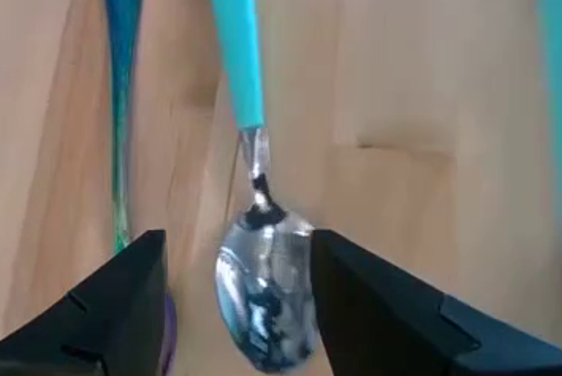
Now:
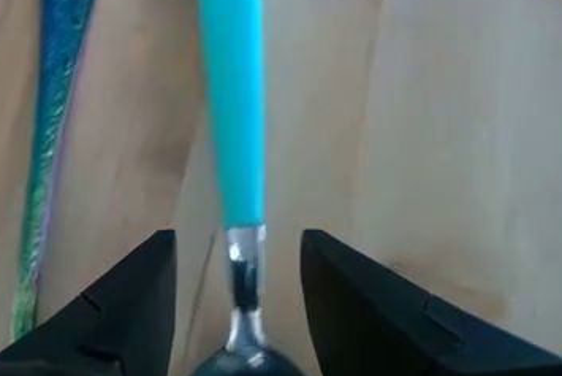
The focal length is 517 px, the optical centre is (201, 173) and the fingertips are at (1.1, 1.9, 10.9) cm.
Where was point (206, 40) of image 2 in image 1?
[217, 12]
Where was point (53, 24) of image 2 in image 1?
[116, 24]
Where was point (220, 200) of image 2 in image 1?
[234, 117]
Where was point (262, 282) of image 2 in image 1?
[270, 165]
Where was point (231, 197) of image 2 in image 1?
[241, 114]
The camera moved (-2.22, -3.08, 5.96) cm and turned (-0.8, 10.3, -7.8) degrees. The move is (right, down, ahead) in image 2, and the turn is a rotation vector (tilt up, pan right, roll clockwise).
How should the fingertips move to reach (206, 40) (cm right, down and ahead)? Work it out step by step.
Match in image 1: (217, 12)
Lens distortion: small
Corrected for the turn = (217, 12) rotated by (0.8, -10.3, 7.8) degrees = (146, 0)
Shift in x = 146 - 206 = -60 px
Pixels from centre = 146 - 201 = -55 px
Depth = (focal length * move right - pixels from centre * move ahead) / shift = (517 * (-2.22) - (-55) * 5.96) / (-60) = (-1147.74 - (-327.8)) / (-60) = -819.94 / (-60) = 13.7 cm
Right of the camera = (x - centre x) * depth / focal length = (206 - 201) * 13.7 / 517 = 0.1 cm
Down from the camera = (y - centre y) * depth / focal length = (40 - 173) * 13.7 / 517 = -3.5 cm
From the fingertips = (right, down, depth) - fingertips = (0.1, -3.5, 13.7) - (1.1, 1.9, 10.9) = (-1.0, -5.4, 2.8) cm
Between the fingers? no
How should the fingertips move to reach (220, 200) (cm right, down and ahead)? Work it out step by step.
Match in image 1: (234, 117)
Lens distortion: small
Corrected for the turn = (234, 117) rotated by (0.8, -10.3, 7.8) degrees = (149, 108)
Shift in y = 108 - 200 = -92 px
Pixels from centre = 108 - 173 = -65 px
Depth = (focal length * move down - pixels from centre * move ahead) / shift = (517 * (-3.08) - (-65) * 5.96) / (-92) = (-1592.36 - (-387.4)) / (-92) = -1204.96 / (-92) = 13.1 cm
Right of the camera = (x - centre x) * depth / focal length = (220 - 201) * 13.1 / 517 = 0.5 cm
Down from the camera = (y - centre y) * depth / focal length = (200 - 173) * 13.1 / 517 = 0.7 cm
From the fingertips = (right, down, depth) - fingertips = (0.5, 0.7, 13.1) - (1.1, 1.9, 10.9) = (-0.6, -1.2, 2.2) cm
Between the fingers? no
